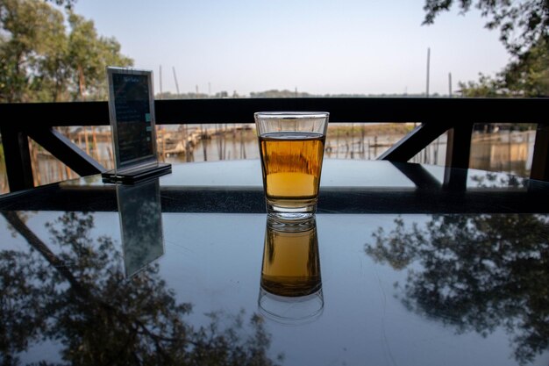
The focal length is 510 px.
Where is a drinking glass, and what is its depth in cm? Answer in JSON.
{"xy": [291, 161], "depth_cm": 56.7}
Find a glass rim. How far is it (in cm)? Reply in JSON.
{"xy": [291, 114], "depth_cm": 56.3}
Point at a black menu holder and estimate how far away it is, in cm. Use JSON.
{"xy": [132, 126], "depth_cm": 91.1}
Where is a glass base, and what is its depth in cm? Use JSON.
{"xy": [291, 210], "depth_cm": 58.8}
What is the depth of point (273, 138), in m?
0.56
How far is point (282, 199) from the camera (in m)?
0.58
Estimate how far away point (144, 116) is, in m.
0.94
